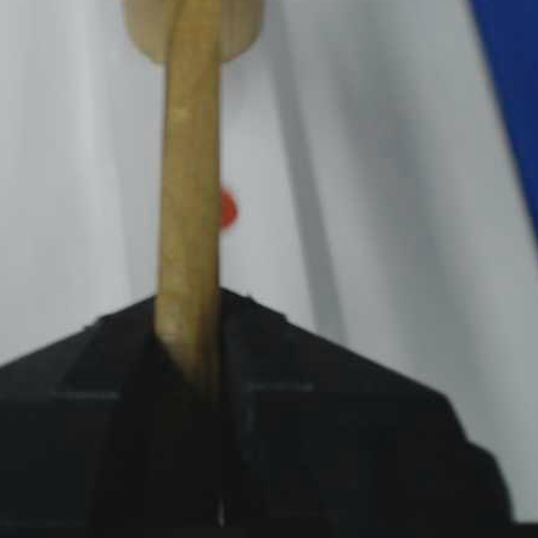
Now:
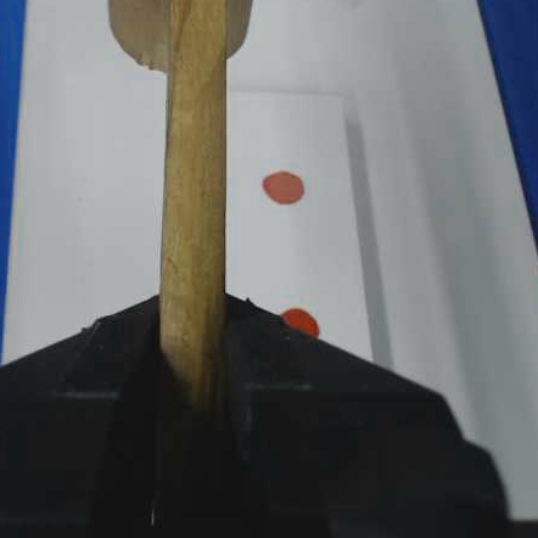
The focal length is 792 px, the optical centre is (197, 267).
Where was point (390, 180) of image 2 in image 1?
out of view
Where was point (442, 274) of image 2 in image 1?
[349, 12]
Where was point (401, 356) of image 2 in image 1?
[311, 95]
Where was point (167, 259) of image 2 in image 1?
moved
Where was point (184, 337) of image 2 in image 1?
moved
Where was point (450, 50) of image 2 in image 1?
out of view
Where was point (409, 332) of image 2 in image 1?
[319, 72]
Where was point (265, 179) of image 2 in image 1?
out of view
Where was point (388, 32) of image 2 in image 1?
out of view
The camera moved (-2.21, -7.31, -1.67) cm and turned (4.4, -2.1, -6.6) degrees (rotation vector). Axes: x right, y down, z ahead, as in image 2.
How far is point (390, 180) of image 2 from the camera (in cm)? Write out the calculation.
Match in image 1: out of view, so can't triangulate
Depth: about 35.8 cm
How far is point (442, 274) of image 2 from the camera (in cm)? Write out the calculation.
Match in image 1: (349, 12)
Lens distortion: small
Without the rotation = (349, 12) rotated by (-4.4, 2.1, 6.6) degrees = (400, 96)
Parallax in y = 96 - 274 = -178 px
Pixels from centre = 96 - 267 = -171 px
Depth = (focal length * move down - pixels from centre * move ahead) / parallax = (792 * (-7.31) - (-171) * (-1.67)) / (-178) = (-5789.52 - 285.57) / (-178) = -6075.09 / (-178) = 34.1 cm
